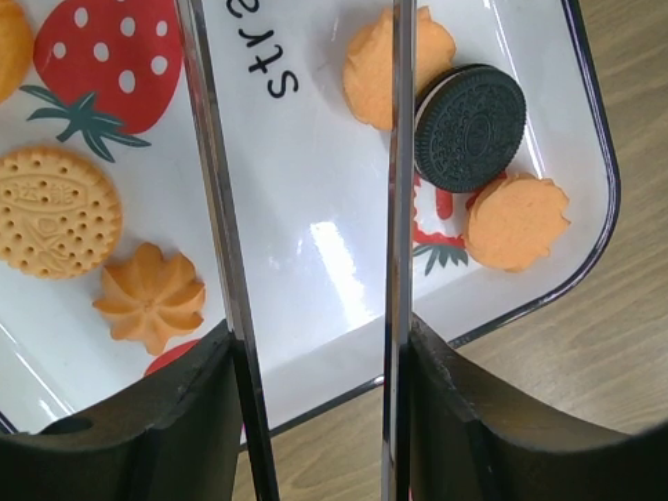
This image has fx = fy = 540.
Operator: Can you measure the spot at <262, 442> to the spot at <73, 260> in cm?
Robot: 11.2cm
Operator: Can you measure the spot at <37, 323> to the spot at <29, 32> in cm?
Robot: 10.8cm
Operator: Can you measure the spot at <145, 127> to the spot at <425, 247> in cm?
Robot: 11.9cm
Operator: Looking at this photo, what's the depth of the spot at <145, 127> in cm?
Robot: 19.2cm
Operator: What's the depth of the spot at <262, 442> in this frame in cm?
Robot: 12.4cm
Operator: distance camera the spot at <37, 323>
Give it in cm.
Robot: 21.0cm
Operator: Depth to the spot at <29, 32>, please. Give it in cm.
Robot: 17.0cm
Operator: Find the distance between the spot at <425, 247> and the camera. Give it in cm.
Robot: 22.6cm
